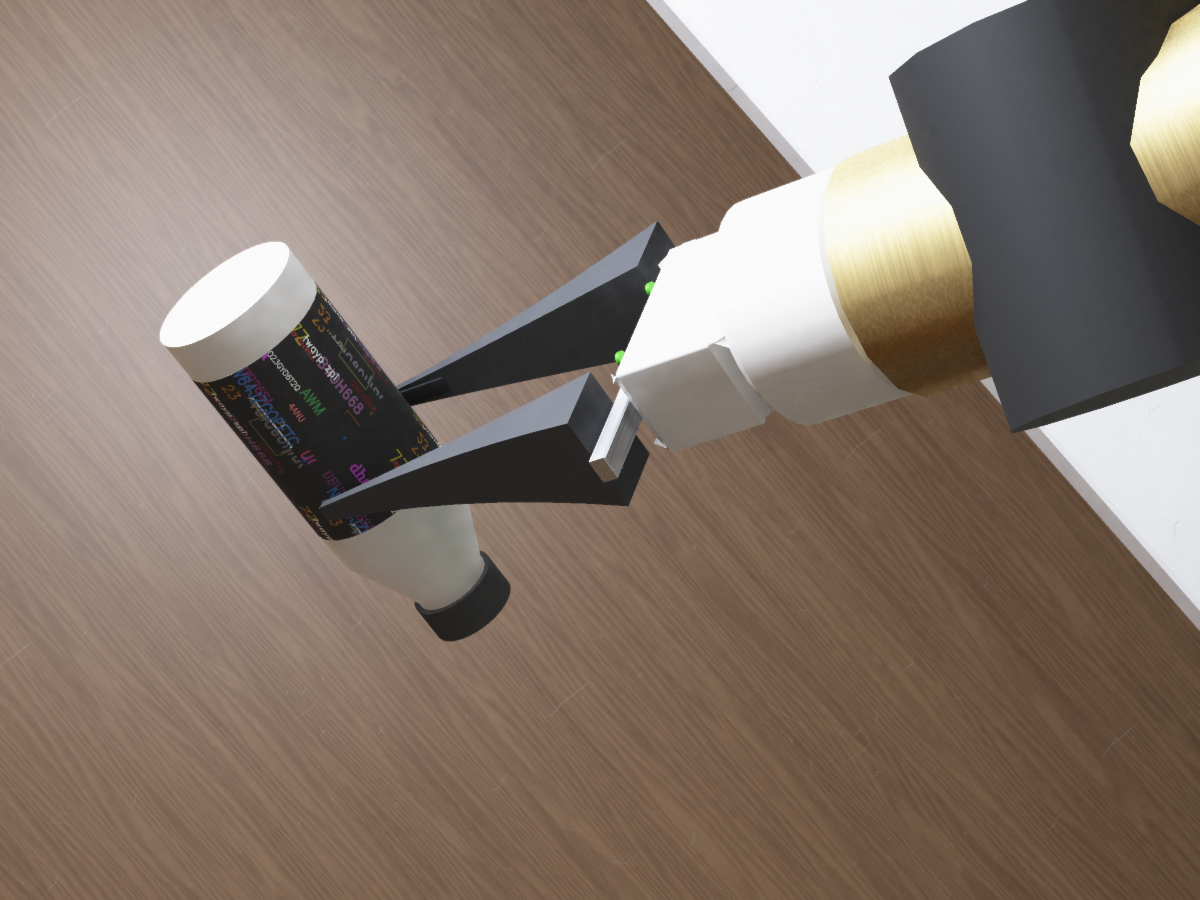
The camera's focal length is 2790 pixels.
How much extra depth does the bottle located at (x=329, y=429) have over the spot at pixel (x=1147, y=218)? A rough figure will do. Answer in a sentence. The bottle located at (x=329, y=429) is farther by 162 millimeters.
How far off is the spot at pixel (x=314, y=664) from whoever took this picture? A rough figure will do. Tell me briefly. Roughly 1812 millimeters from the viewpoint.
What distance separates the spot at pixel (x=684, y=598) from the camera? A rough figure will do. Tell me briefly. 1825 millimeters or so.
